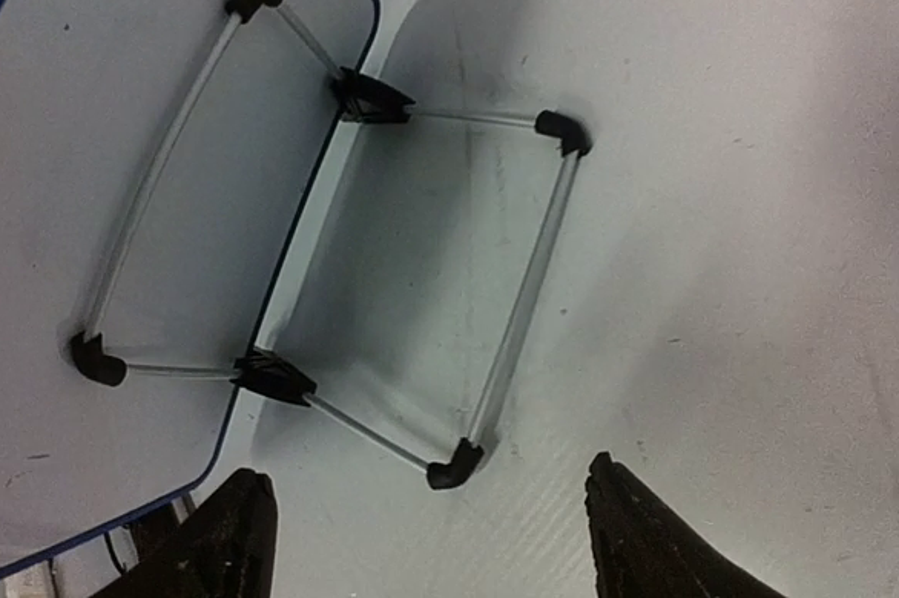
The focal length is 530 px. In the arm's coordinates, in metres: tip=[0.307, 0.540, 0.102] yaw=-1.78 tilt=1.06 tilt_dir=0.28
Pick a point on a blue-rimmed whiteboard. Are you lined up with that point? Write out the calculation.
Blue-rimmed whiteboard: pixel (94, 22)
Spot straight below the gripper: (615, 467)
Gap right in the image ≈ -0.061 m
Gap up in the image ≈ 0.113 m
Image right, in the arm's axes = (cos(yaw), sin(yaw)) = (cos(-1.78), sin(-1.78)) = (-0.208, -0.978)
Image up, in the arm's axes = (-sin(yaw), cos(yaw)) = (0.978, -0.208)
Move = gap right × image right + gap up × image up = -0.061 × (-0.208, -0.978) + 0.113 × (0.978, -0.208) = (0.123, 0.036) m
Goal = tip + move = (0.307, 0.540) + (0.123, 0.036) = (0.430, 0.576) m
Length of the move = √(0.123² + 0.036²) = 0.128 m
Lined up (within 0.02 m)? 0.128 ≥ 0.02, so no
